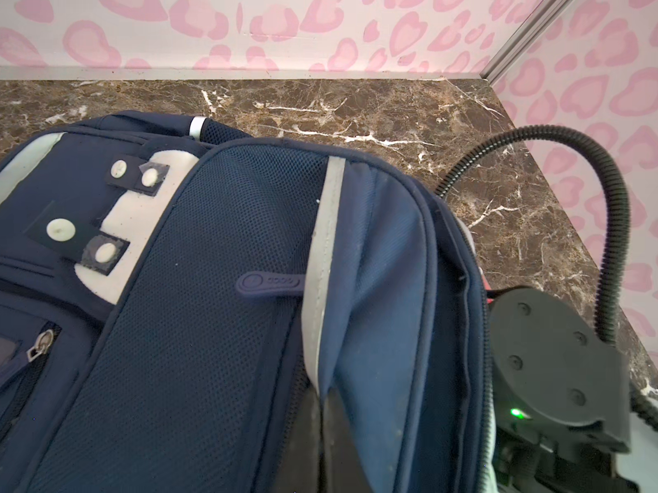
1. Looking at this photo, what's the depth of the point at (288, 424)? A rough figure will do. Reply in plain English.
It's about 4 inches away.
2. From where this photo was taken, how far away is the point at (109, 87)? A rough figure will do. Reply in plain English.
About 14 inches.
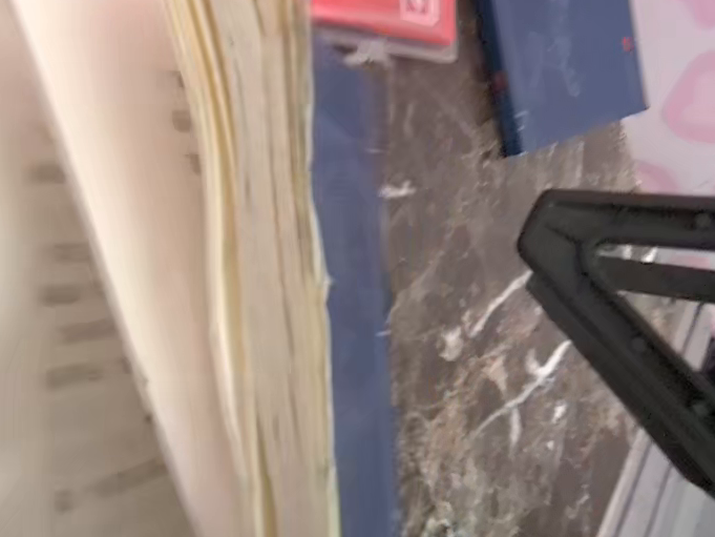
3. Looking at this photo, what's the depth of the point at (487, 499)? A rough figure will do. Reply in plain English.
It's about 11 inches away.
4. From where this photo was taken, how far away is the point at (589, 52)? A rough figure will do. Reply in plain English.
About 14 inches.
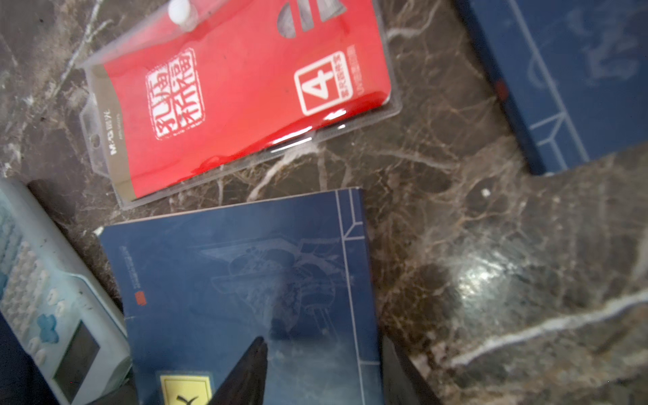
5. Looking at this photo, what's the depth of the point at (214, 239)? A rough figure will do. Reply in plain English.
It's about 4 inches away.
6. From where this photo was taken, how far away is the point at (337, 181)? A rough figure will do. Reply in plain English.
About 4 inches.
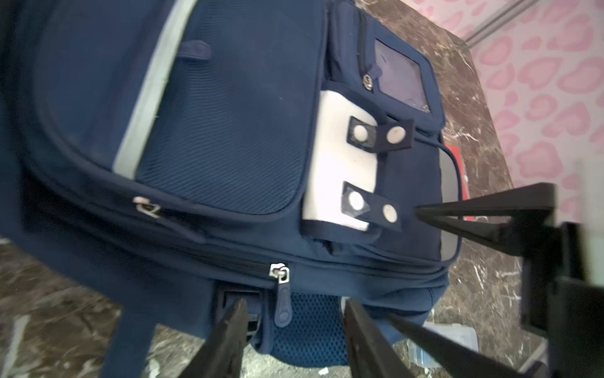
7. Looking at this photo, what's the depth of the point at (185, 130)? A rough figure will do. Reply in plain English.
It's about 5 inches away.
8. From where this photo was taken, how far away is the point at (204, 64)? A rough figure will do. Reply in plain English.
About 5 inches.
